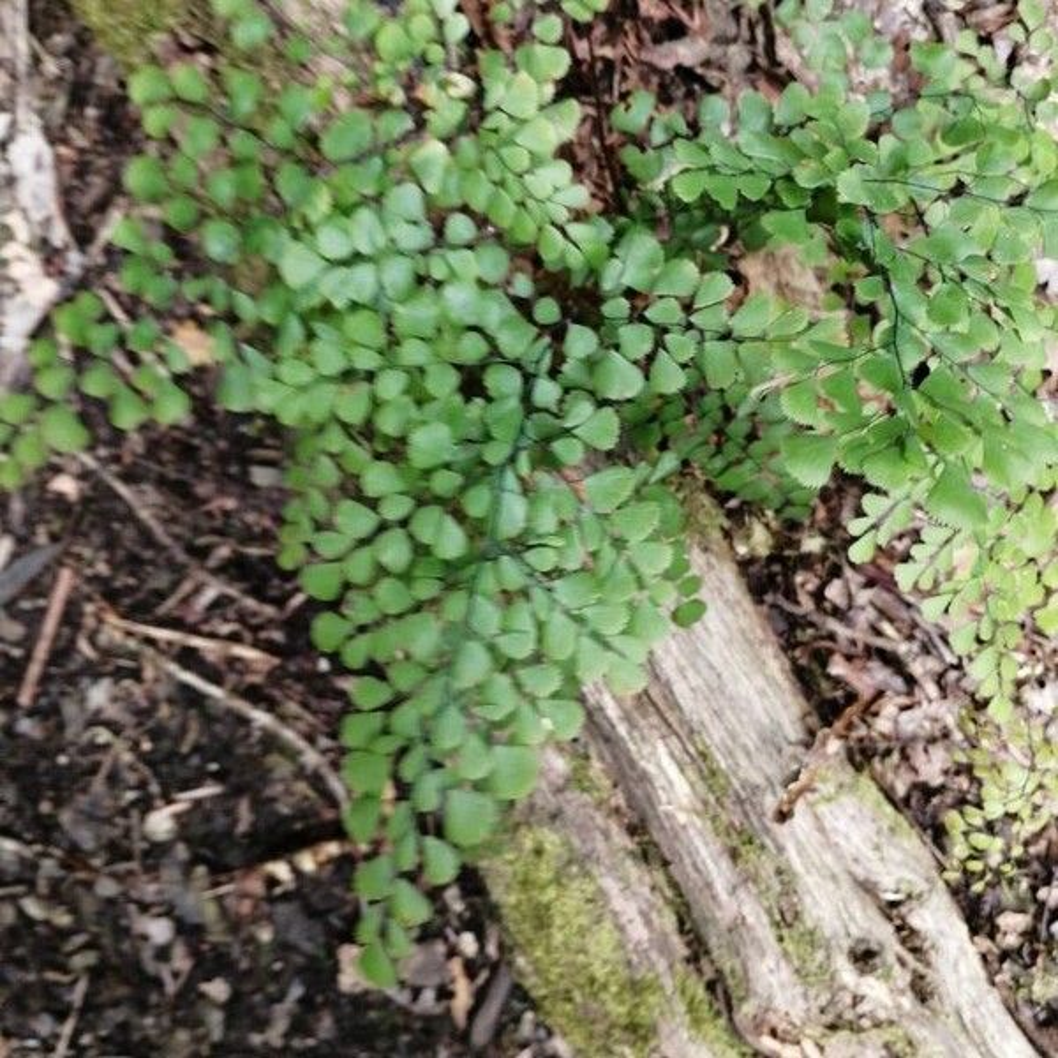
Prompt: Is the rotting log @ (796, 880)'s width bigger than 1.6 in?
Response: Yes.

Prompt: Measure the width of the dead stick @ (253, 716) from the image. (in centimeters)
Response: Approximately 0.5 cm.

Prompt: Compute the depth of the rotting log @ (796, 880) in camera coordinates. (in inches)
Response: Approximately 25.1 in.

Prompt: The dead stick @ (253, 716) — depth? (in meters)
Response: Approximately 0.647 m.

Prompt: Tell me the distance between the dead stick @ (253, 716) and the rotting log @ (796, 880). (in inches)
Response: Approximately 8.3 in.

